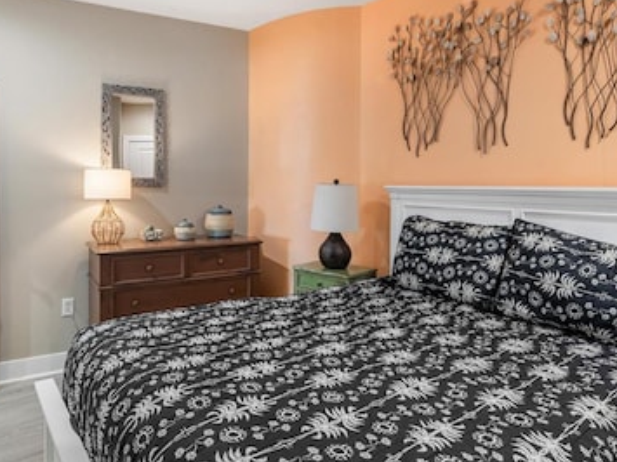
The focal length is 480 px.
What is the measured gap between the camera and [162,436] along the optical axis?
114 centimetres

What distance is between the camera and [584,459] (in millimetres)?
1184

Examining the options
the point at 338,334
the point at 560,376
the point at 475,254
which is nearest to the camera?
the point at 560,376

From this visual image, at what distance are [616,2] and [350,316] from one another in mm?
1811

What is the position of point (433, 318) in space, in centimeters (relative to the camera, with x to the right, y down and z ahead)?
(50, 35, 212)

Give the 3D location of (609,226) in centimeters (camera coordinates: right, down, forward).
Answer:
(128, -4, 225)

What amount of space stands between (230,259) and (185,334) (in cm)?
163

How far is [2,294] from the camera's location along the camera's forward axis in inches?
116

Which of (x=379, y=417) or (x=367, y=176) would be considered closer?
(x=379, y=417)

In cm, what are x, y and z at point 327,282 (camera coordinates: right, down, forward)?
(10, 30, 309)

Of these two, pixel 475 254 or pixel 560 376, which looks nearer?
pixel 560 376

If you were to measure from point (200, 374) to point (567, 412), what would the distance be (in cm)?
96

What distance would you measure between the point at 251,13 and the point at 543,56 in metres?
1.96

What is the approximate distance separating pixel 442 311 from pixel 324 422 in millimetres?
1148

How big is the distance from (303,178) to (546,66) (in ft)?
5.49

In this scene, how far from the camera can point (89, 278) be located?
10.6 feet

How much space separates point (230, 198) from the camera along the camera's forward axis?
3.87m

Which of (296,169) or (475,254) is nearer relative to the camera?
(475,254)

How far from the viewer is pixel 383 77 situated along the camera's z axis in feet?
10.8

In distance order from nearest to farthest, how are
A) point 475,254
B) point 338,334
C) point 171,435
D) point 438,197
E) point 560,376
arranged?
point 171,435, point 560,376, point 338,334, point 475,254, point 438,197

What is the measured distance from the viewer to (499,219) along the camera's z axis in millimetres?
2621

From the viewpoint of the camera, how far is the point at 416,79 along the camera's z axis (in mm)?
3065

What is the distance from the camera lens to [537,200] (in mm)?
2456
